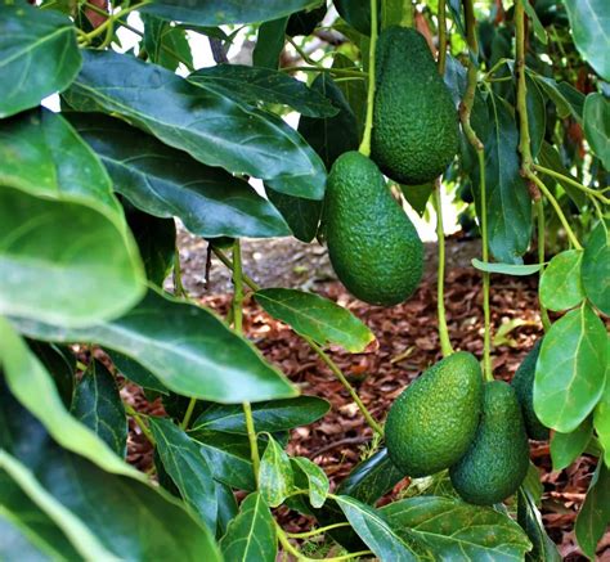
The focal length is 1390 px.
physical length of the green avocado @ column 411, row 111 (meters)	0.111
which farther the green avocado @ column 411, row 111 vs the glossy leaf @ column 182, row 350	green avocado
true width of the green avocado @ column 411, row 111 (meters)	0.058
